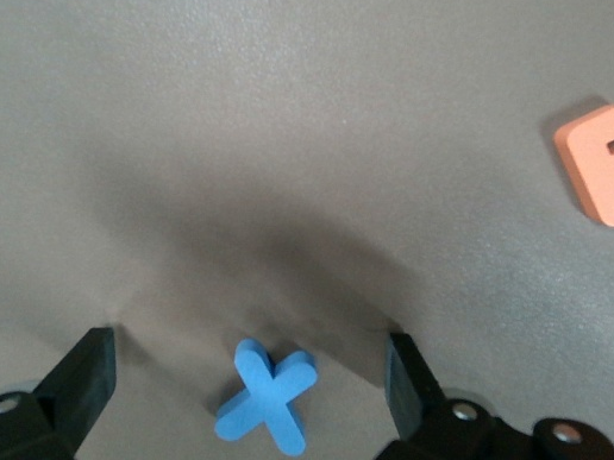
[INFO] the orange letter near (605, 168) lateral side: right
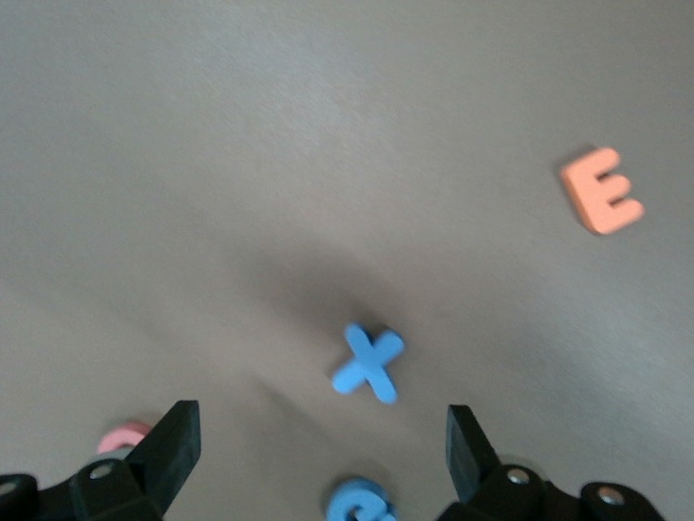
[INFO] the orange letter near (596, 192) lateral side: right
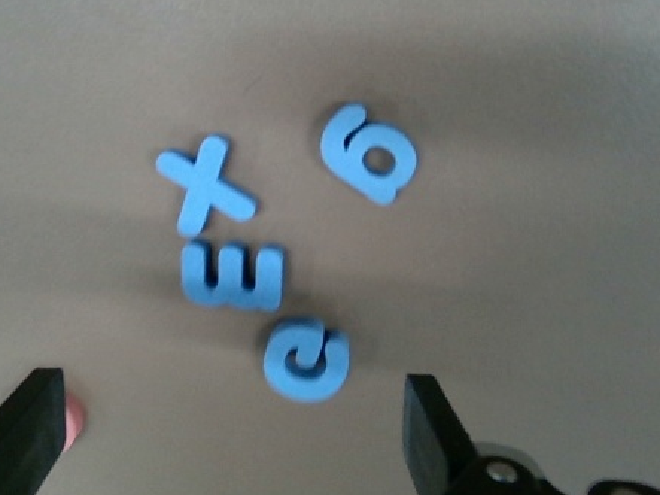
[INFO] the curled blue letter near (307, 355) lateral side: right
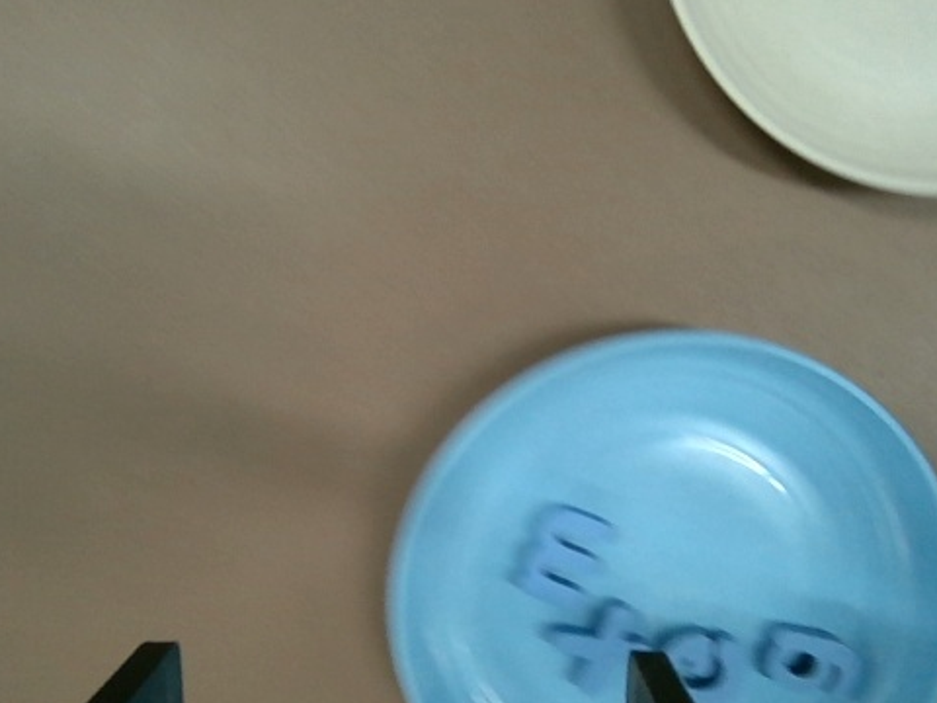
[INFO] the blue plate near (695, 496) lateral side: right
